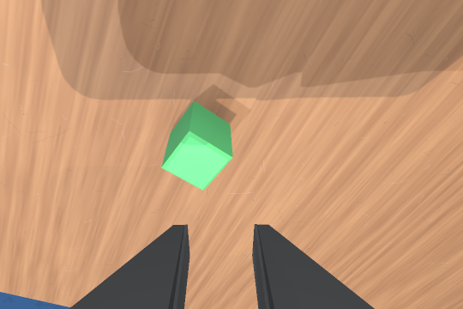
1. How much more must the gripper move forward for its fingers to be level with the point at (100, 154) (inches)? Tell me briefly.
The point at (100, 154) is 3.3 inches ahead.
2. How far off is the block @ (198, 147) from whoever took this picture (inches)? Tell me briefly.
The block @ (198, 147) sits about 5.0 inches away.
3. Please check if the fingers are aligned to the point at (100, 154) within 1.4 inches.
No.
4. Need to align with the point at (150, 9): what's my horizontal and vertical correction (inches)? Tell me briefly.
Shift 1.2 inches left and 2.1 inches up.
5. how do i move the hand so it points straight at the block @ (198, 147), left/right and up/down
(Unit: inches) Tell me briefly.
Translate 0.4 inches left and 0.1 inches up.
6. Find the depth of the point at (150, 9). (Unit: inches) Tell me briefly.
The camera is 5.1 inches from the point at (150, 9).
